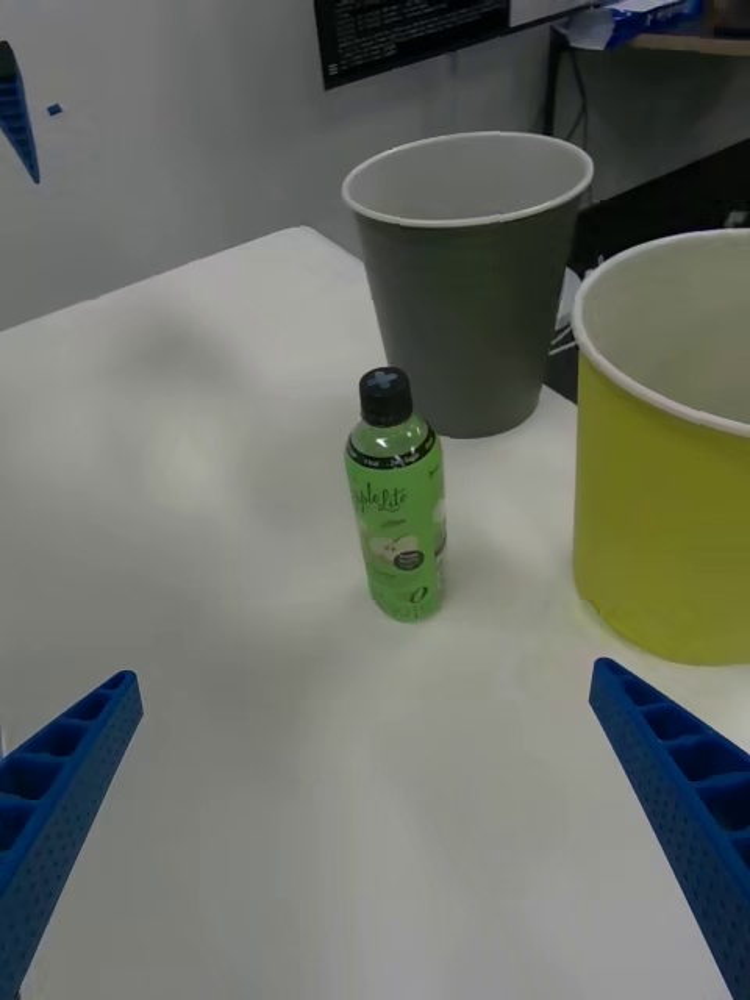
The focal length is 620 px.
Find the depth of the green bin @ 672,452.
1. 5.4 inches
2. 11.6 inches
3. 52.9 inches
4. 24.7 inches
2. 11.6 inches
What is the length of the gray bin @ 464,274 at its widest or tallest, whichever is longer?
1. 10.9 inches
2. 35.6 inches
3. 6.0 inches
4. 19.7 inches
1. 10.9 inches
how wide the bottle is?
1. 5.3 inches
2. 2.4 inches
2. 2.4 inches
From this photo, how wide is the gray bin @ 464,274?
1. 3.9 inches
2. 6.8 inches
2. 6.8 inches
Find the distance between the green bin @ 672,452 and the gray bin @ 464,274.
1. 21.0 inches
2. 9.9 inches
2. 9.9 inches
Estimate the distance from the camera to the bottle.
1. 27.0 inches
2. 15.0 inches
2. 15.0 inches
